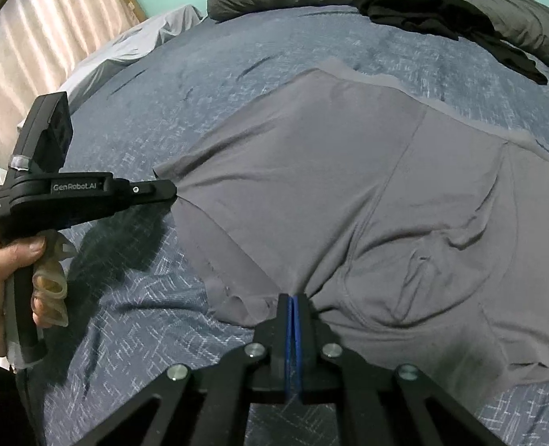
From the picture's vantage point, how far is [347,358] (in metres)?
0.07

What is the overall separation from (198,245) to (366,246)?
0.11m

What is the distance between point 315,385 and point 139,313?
14.0 centimetres

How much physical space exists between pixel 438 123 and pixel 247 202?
17.5 centimetres

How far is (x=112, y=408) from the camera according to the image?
4.23 inches

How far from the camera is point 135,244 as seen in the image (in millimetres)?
189

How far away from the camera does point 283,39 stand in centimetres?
38.0

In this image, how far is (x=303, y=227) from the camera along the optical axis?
14.8cm

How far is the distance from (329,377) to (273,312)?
0.208 feet

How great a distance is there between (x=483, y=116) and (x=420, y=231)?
0.18 m

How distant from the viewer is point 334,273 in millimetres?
128

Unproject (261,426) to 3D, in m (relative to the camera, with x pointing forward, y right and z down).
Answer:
(0.093, -0.009, 0.103)

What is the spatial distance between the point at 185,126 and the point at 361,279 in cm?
25.3

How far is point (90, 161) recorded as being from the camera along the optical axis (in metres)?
0.31

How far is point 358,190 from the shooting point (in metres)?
0.15

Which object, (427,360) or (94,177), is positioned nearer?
(427,360)

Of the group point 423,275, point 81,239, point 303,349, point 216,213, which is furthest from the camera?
point 81,239

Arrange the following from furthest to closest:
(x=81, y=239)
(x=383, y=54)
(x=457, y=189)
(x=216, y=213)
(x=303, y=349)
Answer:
1. (x=383, y=54)
2. (x=81, y=239)
3. (x=216, y=213)
4. (x=457, y=189)
5. (x=303, y=349)

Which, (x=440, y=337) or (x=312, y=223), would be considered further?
(x=312, y=223)

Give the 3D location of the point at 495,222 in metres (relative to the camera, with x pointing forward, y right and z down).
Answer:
(0.113, 0.144, -0.004)

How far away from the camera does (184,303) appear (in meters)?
0.14

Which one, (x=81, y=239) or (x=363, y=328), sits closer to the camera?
(x=363, y=328)

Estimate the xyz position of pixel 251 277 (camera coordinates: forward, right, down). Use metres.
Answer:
(0.142, -0.014, 0.032)
